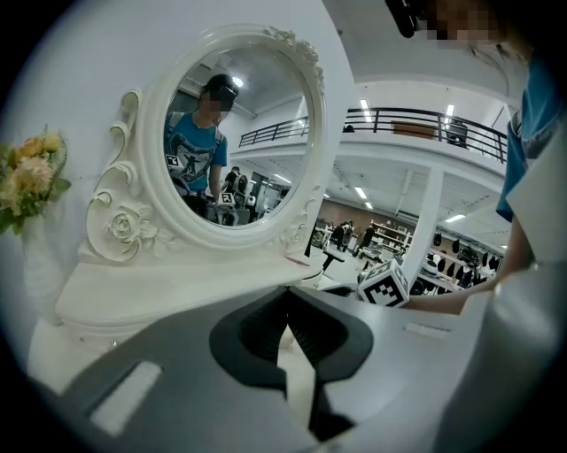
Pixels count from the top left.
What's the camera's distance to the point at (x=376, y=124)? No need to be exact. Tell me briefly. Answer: Looks like 2.0 m.
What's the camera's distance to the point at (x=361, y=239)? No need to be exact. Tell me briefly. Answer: Looks like 4.7 m.
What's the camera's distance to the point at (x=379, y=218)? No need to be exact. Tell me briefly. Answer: Looks like 4.5 m.
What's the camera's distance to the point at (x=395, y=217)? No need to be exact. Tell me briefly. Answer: Looks like 4.2 m.
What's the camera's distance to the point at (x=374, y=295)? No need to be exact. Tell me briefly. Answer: Looks like 0.2 m.
